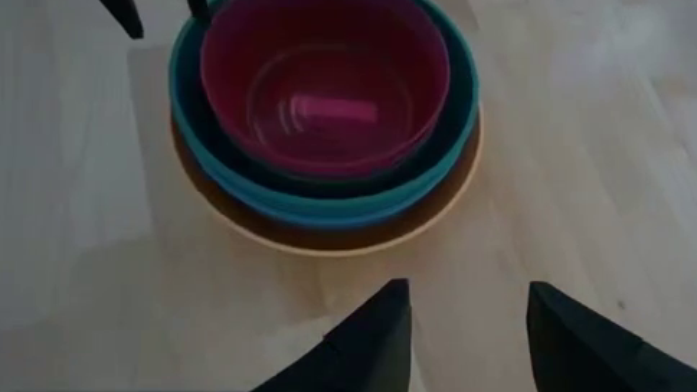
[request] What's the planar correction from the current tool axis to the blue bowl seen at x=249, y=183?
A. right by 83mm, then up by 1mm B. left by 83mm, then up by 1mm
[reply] B
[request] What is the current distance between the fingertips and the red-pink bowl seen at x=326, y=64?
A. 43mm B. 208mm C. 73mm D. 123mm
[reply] B
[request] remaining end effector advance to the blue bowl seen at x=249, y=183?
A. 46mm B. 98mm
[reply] B
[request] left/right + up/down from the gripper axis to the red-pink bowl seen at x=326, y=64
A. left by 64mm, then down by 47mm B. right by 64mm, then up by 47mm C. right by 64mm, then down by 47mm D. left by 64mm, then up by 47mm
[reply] D
